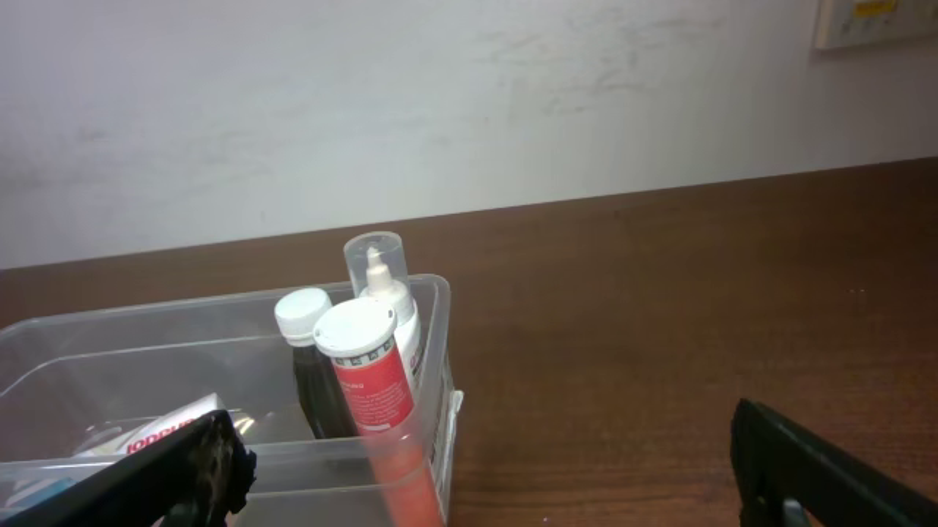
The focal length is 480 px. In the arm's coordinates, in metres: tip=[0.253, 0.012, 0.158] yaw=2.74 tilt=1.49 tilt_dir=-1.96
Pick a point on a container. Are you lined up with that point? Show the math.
Container: pixel (103, 368)
Spot straight below the gripper: below the image
Offset right in the image ≈ -0.286 m
Offset up in the image ≈ 0.193 m
Image right, in the arm's axes = (cos(yaw), sin(yaw)) = (cos(2.74), sin(2.74)) = (-0.920, 0.391)
Image up, in the arm's axes = (-sin(yaw), cos(yaw)) = (-0.391, -0.920)
Move = offset right · image right + offset up · image up = -0.286 · (-0.920, 0.391) + 0.193 · (-0.391, -0.920) = (0.188, -0.289) m
Goal = tip + move = (0.253, 0.012) + (0.188, -0.289) = (0.441, -0.277) m
Distance to move = √(0.188² + (-0.289)²) = 0.345 m
Lined up (within 0.02 m)? 0.345 ≥ 0.02, so no
